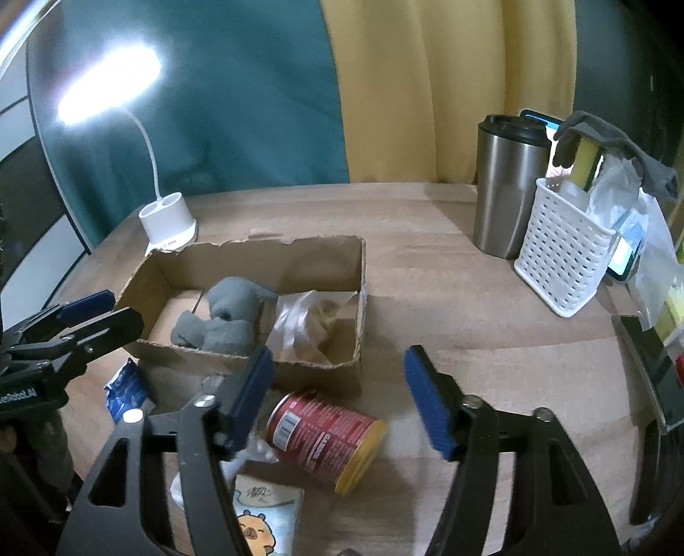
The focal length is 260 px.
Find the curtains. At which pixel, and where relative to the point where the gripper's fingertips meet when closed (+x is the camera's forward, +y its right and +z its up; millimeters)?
[265, 86], offset (213, -122, 366)

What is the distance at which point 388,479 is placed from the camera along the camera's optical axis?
146 mm

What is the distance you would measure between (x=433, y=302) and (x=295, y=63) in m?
0.406

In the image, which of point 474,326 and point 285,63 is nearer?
point 474,326

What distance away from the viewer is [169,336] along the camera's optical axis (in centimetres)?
25.5

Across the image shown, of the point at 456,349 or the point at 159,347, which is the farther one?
the point at 456,349

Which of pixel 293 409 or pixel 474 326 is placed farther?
pixel 474 326

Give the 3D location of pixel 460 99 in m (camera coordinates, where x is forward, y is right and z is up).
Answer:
(0.325, 0.204, 0.302)

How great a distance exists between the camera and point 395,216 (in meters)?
0.378

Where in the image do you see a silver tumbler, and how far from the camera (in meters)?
(505, 188), 0.227 meters

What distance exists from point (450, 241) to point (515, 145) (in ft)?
0.512

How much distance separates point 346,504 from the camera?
5.34 inches

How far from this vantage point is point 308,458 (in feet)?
0.415

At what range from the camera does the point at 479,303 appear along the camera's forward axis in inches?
9.64

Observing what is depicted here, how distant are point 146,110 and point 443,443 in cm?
68.1

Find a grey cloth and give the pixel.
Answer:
(227, 317)

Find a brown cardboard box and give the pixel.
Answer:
(257, 257)

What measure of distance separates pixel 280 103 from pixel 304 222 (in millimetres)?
220

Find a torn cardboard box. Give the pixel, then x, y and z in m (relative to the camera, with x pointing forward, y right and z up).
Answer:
(316, 368), at (0.150, -0.012, -0.051)

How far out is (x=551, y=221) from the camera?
18.8 centimetres

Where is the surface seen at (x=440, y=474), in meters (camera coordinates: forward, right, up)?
(0.141, 0.074, -0.137)

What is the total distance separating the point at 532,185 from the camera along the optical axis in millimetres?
204

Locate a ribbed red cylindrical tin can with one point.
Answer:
[327, 436]
